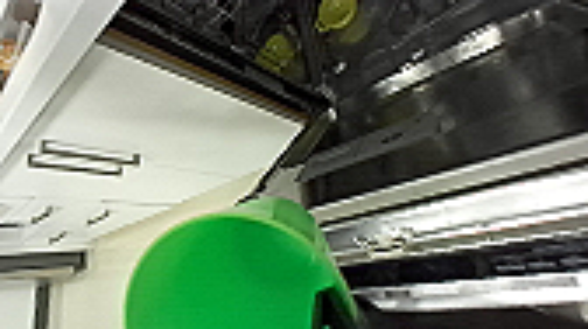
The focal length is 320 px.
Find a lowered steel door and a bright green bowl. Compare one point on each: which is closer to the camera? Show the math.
Lowered steel door: pixel (495, 211), depth ≈ 25.3 cm
Bright green bowl: pixel (222, 271), depth ≈ 17.7 cm
Comparison: 17.7 < 25.3
Closer to the camera: bright green bowl
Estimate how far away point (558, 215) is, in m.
0.23
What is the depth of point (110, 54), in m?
0.56
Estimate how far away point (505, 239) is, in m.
0.25
